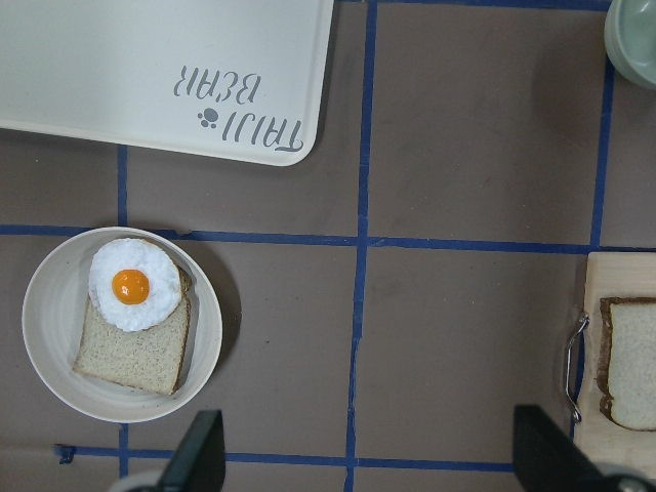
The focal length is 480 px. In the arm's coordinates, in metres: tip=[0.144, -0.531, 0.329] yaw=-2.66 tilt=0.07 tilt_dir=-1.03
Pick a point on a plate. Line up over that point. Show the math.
Plate: pixel (57, 291)
Spot straight below the gripper: (344, 287)
Offset right in the image ≈ -0.291 m
Offset up in the image ≈ 0.004 m
Image right, in the arm's axes = (cos(yaw), sin(yaw)) = (cos(-2.66), sin(-2.66)) = (-0.886, -0.463)
Image up, in the arm's axes = (-sin(yaw), cos(yaw)) = (0.463, -0.886)
Move = offset right · image right + offset up · image up = -0.291 · (-0.886, -0.463) + 0.004 · (0.463, -0.886) = (0.260, 0.131) m
Goal = tip + move = (0.144, -0.531) + (0.260, 0.131) = (0.404, -0.400) m
Length of the move = √(0.260² + 0.131²) = 0.291 m
Lined up before moving (within 0.02 m)? 0.291 ≥ 0.02, so no
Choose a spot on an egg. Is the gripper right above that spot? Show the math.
Egg: pixel (135, 292)
Spot straight below the gripper: (344, 287)
Offset right in the image ≈ -0.202 m
Offset up in the image ≈ 0.004 m
Image right, in the arm's axes = (cos(yaw), sin(yaw)) = (cos(-2.66), sin(-2.66)) = (-0.886, -0.463)
Image up, in the arm's axes = (-sin(yaw), cos(yaw)) = (0.463, -0.886)
Move = offset right · image right + offset up · image up = -0.202 · (-0.886, -0.463) + 0.004 · (0.463, -0.886) = (0.181, 0.090) m
Goal = tip + move = (0.144, -0.531) + (0.181, 0.090) = (0.325, -0.441) m
Length of the move = √(0.181² + 0.090²) = 0.202 m
Lined up (within 0.02 m)? 0.202 ≥ 0.02, so no
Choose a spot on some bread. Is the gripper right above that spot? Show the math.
Bread: pixel (627, 358)
Spot straight below the gripper: (344, 287)
Offset right in the image ≈ 0.277 m
Offset up in the image ≈ -0.074 m
Image right, in the arm's axes = (cos(yaw), sin(yaw)) = (cos(-2.66), sin(-2.66)) = (-0.886, -0.463)
Image up, in the arm's axes = (-sin(yaw), cos(yaw)) = (0.463, -0.886)
Move = offset right · image right + offset up · image up = 0.277 · (-0.886, -0.463) + (-0.074) · (0.463, -0.886) = (-0.280, -0.063) m
Goal = tip + move = (0.144, -0.531) + (-0.280, -0.063) = (-0.136, -0.594) m
Length of the move = √((-0.280)² + (-0.063)²) = 0.287 m
Lined up (within 0.02 m)? 0.287 ≥ 0.02, so no
